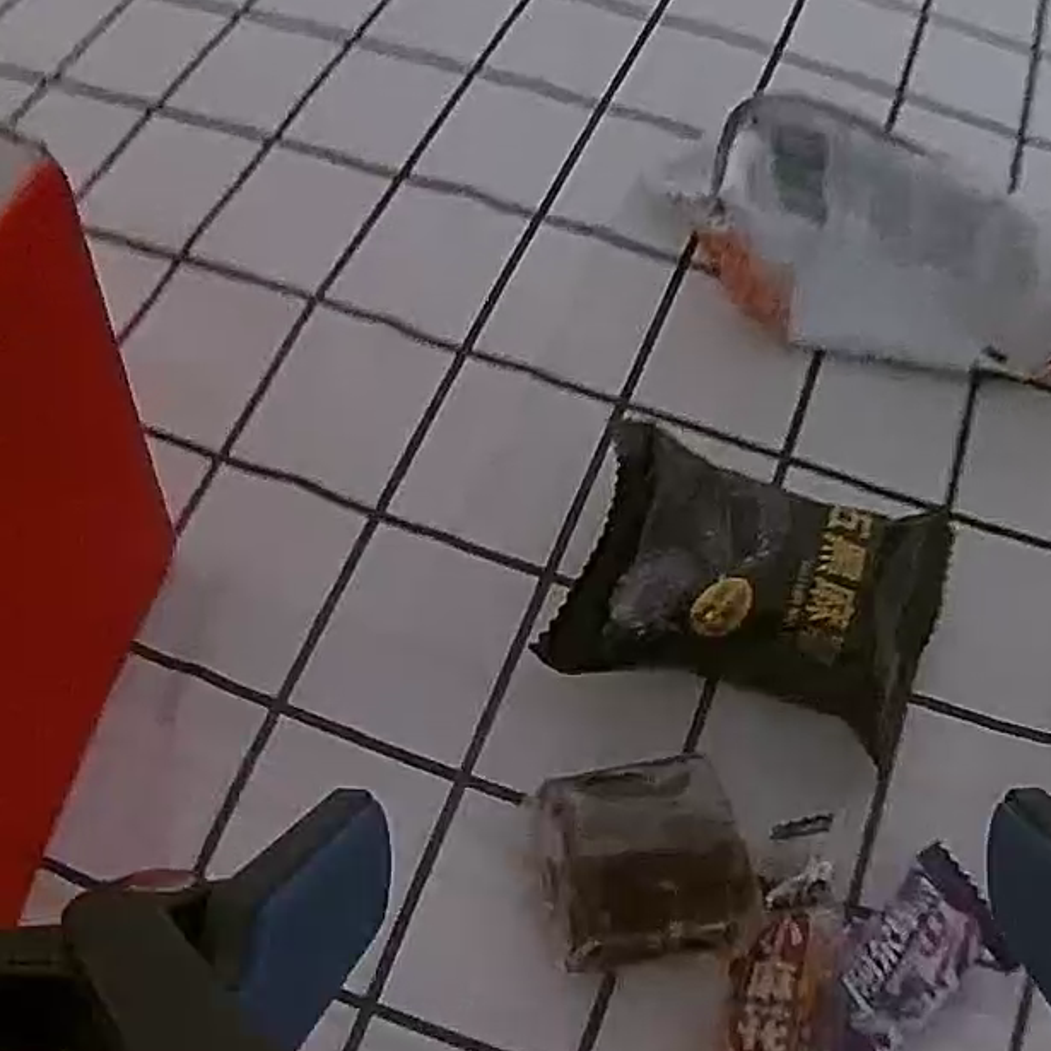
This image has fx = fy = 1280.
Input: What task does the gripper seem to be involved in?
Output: It seems to be picking up or sorting wrapped snacks.
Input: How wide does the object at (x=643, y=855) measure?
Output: 0.036 m or so.
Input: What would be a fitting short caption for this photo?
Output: Wrapped snacks on a checked surface
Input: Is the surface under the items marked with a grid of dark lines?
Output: Yes, dark lines form a grid across the pale surface.
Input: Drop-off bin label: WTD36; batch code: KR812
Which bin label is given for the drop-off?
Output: WTD36
